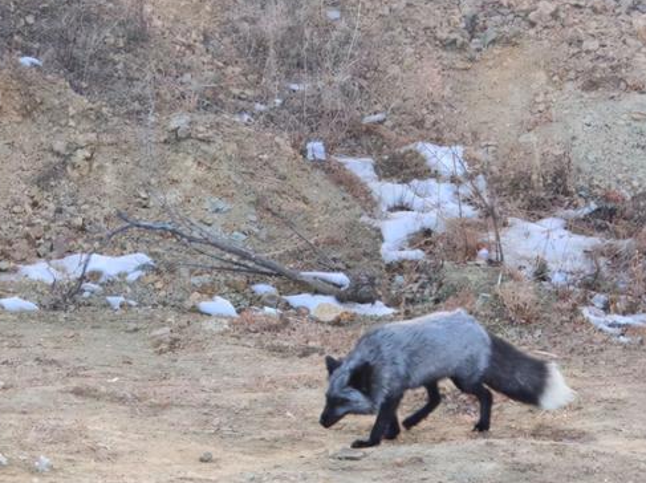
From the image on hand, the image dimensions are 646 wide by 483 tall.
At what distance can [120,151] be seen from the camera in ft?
46.1

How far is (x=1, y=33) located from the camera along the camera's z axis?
1520 centimetres

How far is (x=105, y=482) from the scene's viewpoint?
6.76 m

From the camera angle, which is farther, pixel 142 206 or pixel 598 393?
pixel 142 206

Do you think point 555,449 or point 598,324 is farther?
point 598,324

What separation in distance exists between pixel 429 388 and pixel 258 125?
7.59 meters

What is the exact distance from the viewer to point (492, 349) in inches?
326

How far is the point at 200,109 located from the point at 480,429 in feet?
27.2

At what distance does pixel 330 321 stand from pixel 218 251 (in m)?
1.92

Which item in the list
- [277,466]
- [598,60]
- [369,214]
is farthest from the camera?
[598,60]

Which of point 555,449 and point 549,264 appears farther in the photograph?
point 549,264

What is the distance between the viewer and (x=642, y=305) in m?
12.4

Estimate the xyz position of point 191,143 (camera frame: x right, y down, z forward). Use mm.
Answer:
(-1640, -1218, 14251)

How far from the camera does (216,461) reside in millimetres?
7460

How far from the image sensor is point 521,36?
57.6ft

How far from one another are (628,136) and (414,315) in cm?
556

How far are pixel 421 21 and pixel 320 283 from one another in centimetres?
695

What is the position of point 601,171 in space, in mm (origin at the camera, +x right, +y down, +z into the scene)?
(3759, -940, 15531)

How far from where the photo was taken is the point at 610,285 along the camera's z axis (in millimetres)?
12812

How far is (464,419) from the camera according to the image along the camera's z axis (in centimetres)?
873

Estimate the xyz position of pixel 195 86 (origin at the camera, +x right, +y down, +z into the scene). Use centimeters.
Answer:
(-175, -212, 1568)

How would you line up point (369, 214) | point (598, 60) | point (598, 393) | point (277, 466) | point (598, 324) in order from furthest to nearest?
point (598, 60), point (369, 214), point (598, 324), point (598, 393), point (277, 466)

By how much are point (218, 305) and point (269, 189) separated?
2503mm
